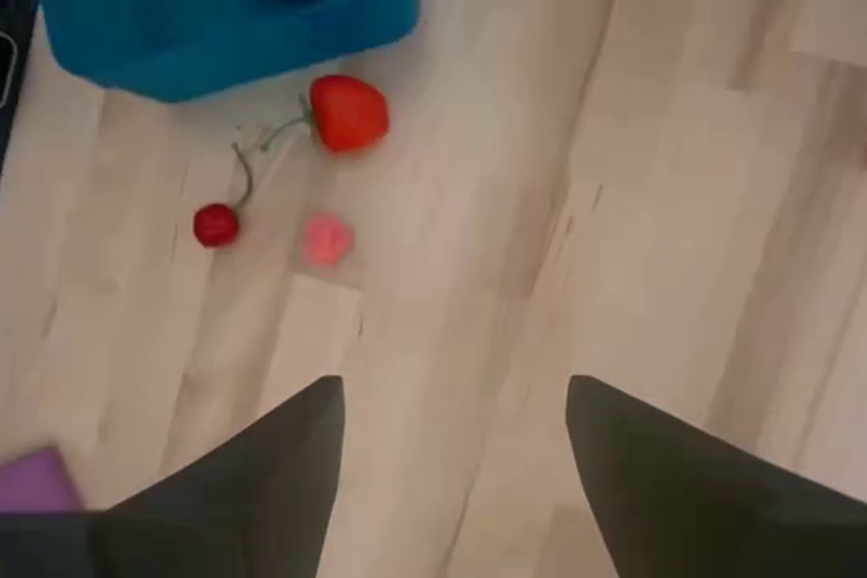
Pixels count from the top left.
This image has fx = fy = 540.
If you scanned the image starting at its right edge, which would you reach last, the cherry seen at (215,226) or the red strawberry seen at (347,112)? the cherry
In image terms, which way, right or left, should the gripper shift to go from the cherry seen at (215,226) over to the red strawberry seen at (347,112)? right
